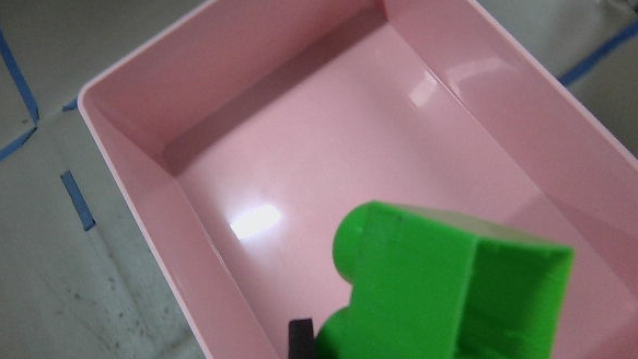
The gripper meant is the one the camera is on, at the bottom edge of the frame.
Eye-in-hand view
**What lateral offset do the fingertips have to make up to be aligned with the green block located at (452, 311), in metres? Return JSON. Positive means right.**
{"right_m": 0.018}

